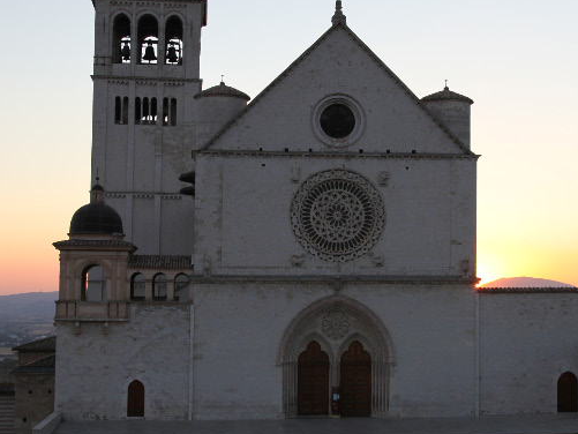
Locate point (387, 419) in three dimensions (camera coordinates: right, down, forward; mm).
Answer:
(3800, 7839, 37290)

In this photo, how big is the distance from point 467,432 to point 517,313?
6.92m

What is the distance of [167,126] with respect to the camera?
49.4 metres

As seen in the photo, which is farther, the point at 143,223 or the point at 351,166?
the point at 143,223

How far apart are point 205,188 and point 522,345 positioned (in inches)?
551

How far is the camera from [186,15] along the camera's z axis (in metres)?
50.2

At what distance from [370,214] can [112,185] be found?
15.9 metres

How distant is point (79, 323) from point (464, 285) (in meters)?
15.0

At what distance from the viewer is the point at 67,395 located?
121ft

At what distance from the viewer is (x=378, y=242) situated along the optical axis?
3833 cm

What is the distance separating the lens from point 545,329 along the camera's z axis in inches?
1512

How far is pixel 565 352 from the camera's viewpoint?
126 ft

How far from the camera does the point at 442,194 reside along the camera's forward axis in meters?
38.5

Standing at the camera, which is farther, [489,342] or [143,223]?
[143,223]

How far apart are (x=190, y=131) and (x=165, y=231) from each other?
5.22 m

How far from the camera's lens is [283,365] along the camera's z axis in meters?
37.6

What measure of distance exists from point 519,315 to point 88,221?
697 inches

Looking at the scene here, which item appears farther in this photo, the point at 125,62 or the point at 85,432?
the point at 125,62

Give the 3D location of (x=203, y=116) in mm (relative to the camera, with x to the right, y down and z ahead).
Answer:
(-3425, -4066, 39419)

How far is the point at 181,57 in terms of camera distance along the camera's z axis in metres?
50.5

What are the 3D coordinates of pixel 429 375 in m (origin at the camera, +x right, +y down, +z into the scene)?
(5.53, 6.23, 37.80)
